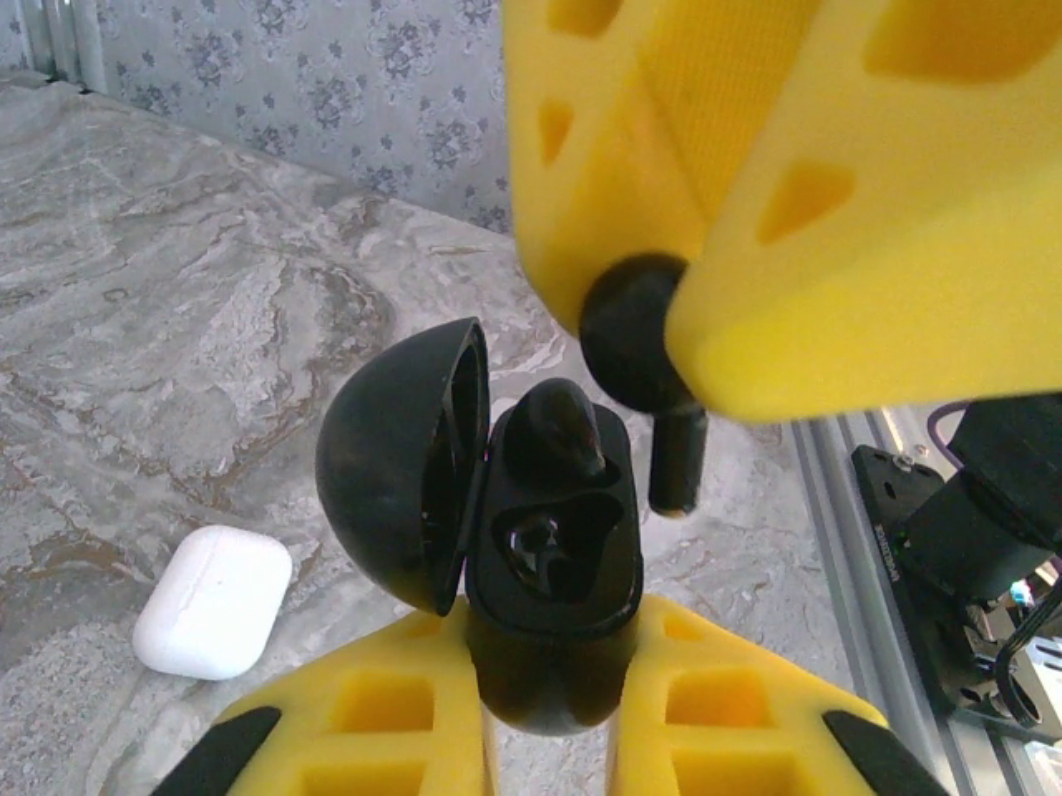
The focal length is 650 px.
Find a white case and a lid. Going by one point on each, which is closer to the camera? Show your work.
White case: pixel (208, 617), depth ≈ 23.3 cm
Lid: pixel (404, 430), depth ≈ 6.8 cm
Depths: 6.8 < 23.3
Answer: lid
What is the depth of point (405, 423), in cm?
6.9
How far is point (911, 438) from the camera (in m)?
0.518
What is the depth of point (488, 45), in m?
0.555
